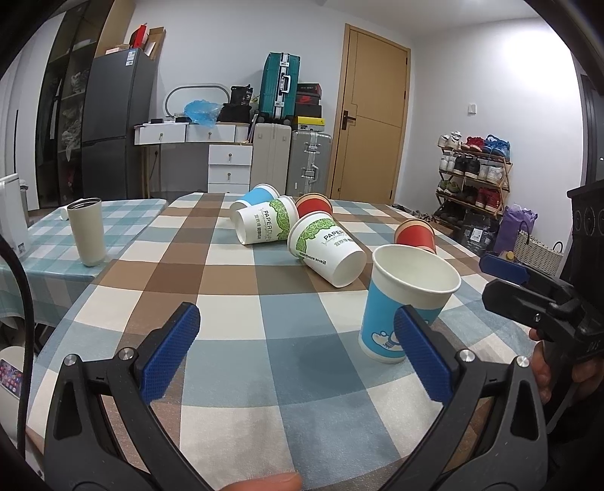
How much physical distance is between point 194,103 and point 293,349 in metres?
2.016

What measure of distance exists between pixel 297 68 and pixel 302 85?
0.226 meters

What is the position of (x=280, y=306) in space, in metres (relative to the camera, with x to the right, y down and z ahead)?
(-0.016, 0.066, 0.231)

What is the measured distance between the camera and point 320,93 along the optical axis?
1912mm

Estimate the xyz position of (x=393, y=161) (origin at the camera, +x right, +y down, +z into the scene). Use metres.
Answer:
(1.332, -1.102, 2.879)

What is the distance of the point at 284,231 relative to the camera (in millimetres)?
351

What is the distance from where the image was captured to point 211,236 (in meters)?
0.370

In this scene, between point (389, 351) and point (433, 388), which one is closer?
point (433, 388)

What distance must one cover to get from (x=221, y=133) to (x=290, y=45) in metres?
1.433

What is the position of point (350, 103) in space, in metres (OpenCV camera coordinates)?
(0.661, -1.665, 2.417)

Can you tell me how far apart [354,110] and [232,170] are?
172.7cm

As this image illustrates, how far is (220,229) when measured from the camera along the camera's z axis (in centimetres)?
40.1

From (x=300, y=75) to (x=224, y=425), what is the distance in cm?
278.5

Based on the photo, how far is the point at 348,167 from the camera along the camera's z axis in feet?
8.889

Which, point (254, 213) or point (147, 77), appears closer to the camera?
point (254, 213)

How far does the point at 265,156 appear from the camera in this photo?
71.45 inches

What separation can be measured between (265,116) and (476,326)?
1990mm

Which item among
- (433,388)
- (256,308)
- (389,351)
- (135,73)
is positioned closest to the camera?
(433,388)

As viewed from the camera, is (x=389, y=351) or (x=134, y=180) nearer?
(x=389, y=351)

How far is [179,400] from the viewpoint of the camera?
11.6cm

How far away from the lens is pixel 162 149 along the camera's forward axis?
1.894 meters

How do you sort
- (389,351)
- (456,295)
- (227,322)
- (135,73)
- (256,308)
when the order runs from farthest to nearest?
(135,73) > (456,295) > (256,308) > (227,322) > (389,351)

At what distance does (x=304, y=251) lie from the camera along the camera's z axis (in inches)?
11.17
